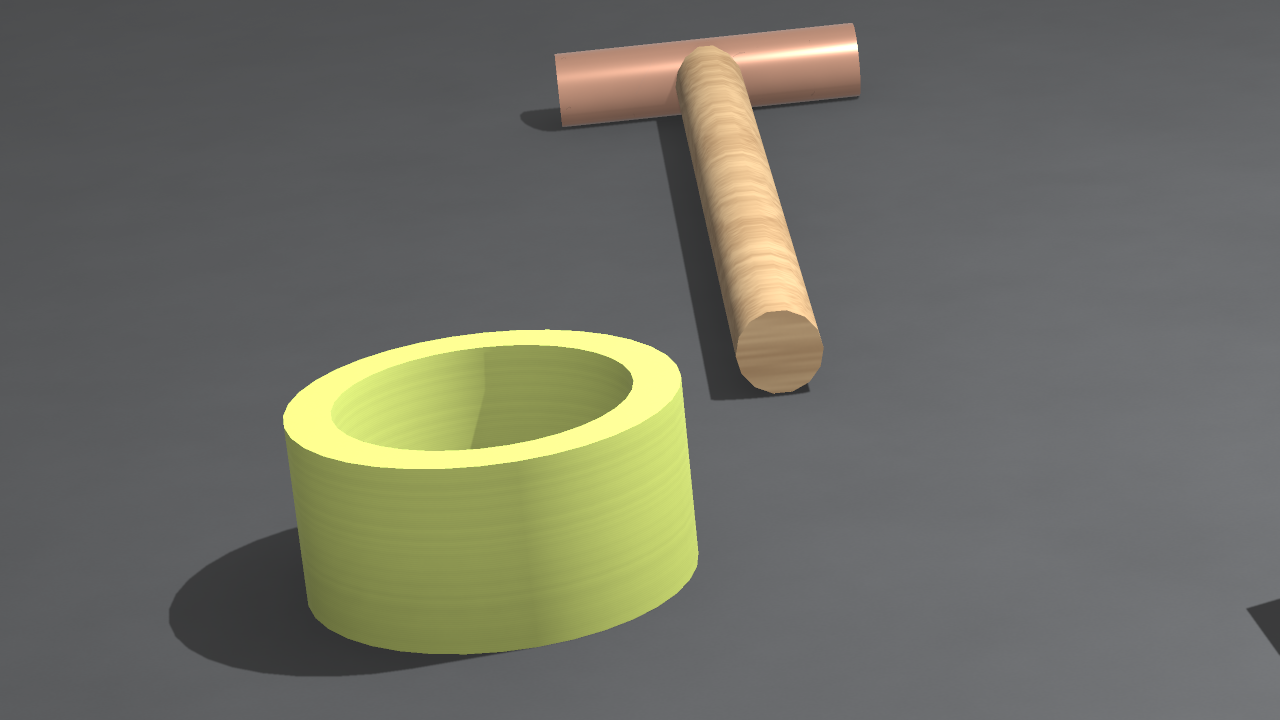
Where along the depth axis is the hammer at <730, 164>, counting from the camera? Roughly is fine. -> 114 centimetres.
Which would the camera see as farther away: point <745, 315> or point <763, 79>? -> Point <763, 79>.
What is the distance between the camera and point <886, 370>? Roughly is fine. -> 102 centimetres.
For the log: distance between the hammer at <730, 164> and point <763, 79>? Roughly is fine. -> 15 centimetres.
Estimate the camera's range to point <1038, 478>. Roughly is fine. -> 93 centimetres.
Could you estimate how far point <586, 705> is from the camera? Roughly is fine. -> 82 centimetres.
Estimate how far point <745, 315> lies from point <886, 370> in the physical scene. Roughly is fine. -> 5 centimetres.
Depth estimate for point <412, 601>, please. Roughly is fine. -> 85 centimetres.
